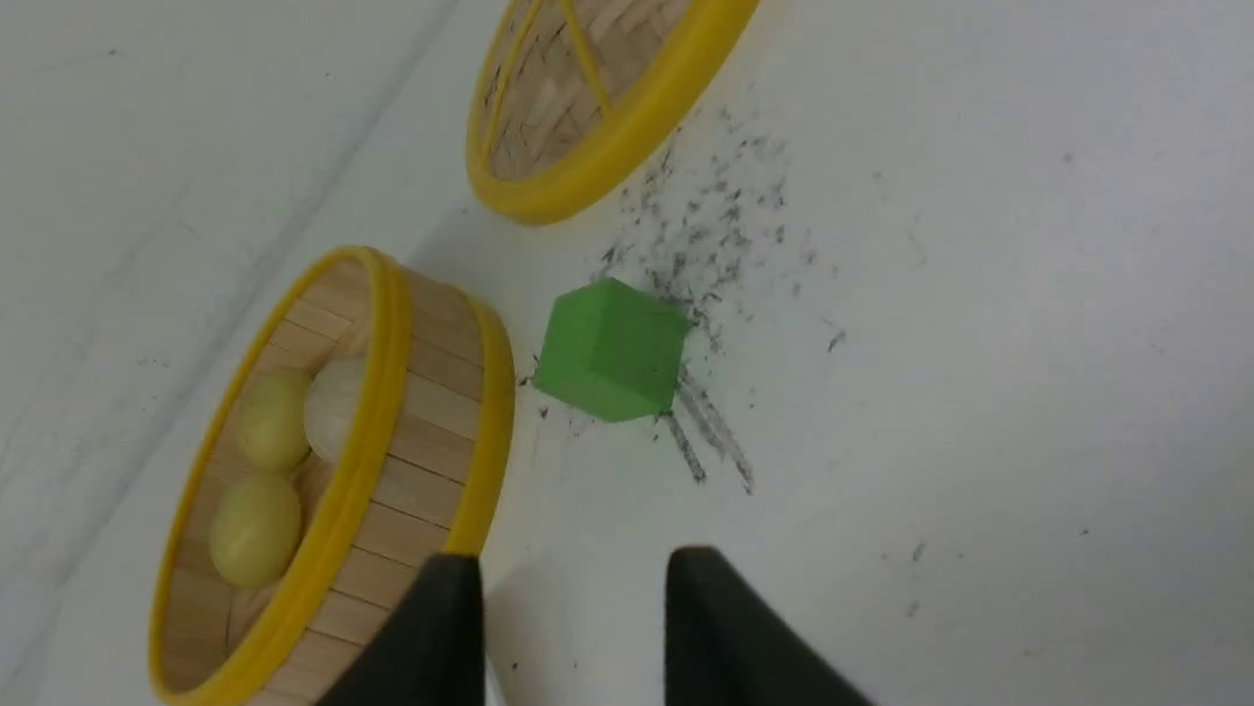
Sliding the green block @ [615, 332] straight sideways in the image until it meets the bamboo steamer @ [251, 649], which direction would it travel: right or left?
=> left
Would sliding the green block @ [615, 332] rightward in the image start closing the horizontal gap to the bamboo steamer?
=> no
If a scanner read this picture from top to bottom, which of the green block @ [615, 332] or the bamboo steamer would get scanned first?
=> the green block
